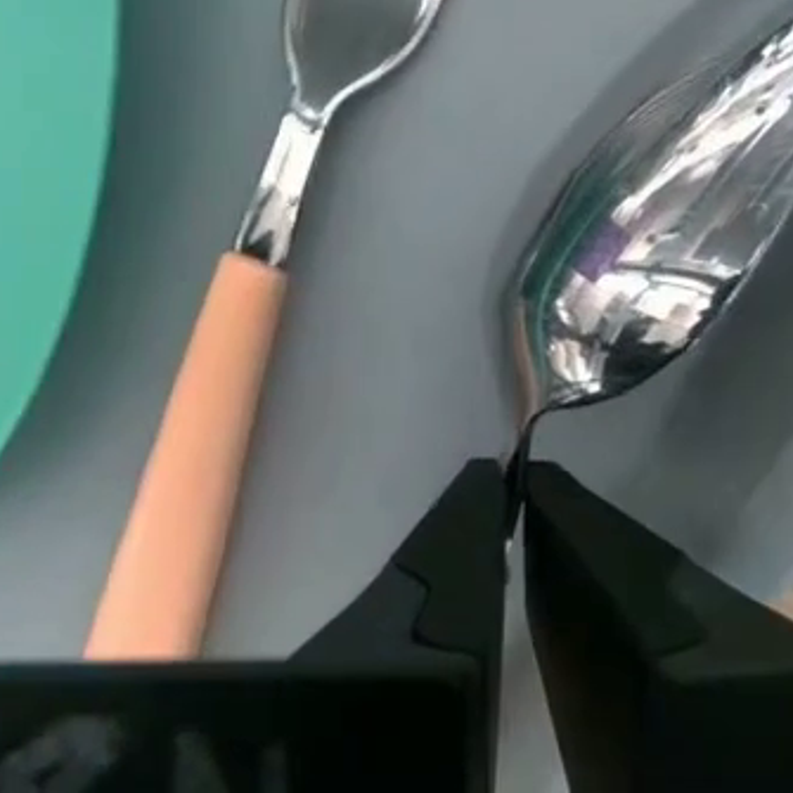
### Gripper needs to face the fork at <214, 391>. What's the shift across and up/down in cm? Format: JSON Positive means left and down.
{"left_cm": 4.8, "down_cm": -0.7}

### gripper to the silver bowl at <685, 178> move?? left right up down fwd back
Use cm. Format: JSON Count left and down and forward as positive.
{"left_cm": -2.2, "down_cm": -4.3, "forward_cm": 0.7}

### How far is it, along the gripper's heading, from the fingertips to the fork at <214, 391> in cm? Format: JSON
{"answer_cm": 2.3}

